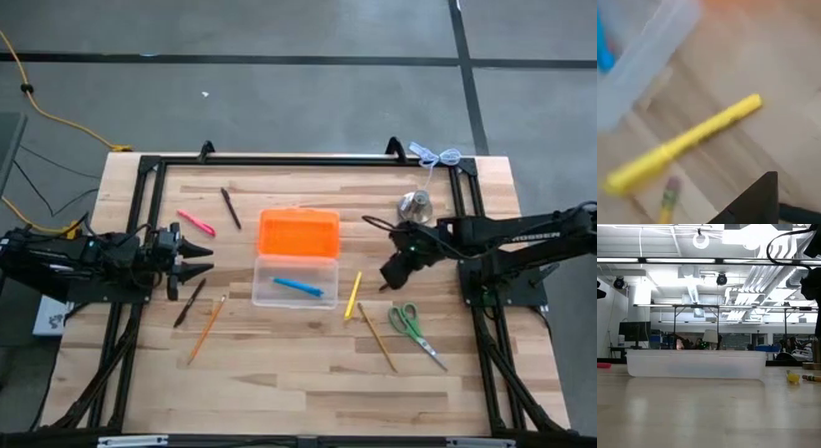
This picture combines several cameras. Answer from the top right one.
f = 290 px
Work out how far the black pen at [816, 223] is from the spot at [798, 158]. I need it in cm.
4.0 cm
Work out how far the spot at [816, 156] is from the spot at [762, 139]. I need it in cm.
3.6 cm
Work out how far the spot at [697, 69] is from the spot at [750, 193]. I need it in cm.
14.5 cm
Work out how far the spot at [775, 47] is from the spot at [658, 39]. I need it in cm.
7.5 cm
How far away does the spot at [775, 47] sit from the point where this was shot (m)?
0.186 m
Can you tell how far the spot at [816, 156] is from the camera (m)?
0.165 m
